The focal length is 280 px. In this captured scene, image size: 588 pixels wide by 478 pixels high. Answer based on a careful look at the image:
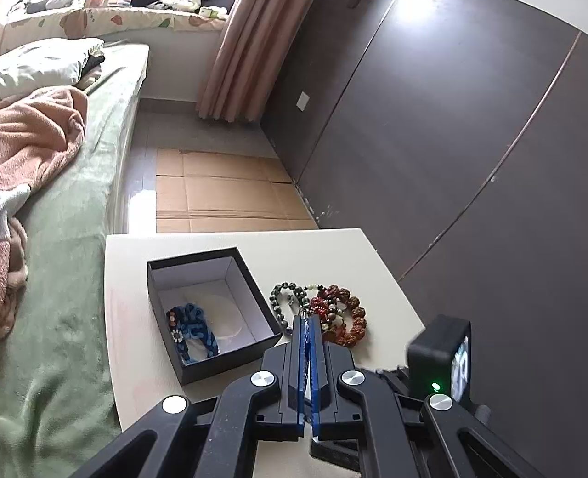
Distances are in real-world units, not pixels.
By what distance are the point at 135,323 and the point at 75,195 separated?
25.1 cm

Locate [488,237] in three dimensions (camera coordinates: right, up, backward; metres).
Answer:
(0.512, 0.009, -0.619)

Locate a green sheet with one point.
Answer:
[51,371]

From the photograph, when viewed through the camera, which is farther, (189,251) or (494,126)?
(494,126)

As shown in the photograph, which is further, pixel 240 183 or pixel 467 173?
pixel 240 183

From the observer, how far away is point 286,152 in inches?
60.18

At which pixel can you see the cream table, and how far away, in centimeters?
(349, 252), 48.5 centimeters

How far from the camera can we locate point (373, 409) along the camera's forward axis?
6.2 cm

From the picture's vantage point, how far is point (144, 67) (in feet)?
3.133

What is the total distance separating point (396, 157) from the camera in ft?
2.929

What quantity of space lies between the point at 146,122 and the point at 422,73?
142.9 centimetres

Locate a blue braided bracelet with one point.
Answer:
(198, 330)

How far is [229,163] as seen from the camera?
4.540 ft

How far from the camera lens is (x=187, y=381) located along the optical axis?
23.3 cm

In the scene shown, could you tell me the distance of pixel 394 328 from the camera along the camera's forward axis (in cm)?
39.7

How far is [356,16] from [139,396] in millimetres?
1488

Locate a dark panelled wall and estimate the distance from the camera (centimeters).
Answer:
(487, 141), 60.4 centimeters

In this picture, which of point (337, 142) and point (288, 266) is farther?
point (337, 142)

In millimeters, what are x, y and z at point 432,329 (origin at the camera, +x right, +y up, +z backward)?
(93, -61, -168)

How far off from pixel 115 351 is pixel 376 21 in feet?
4.410

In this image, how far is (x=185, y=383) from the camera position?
0.771 feet
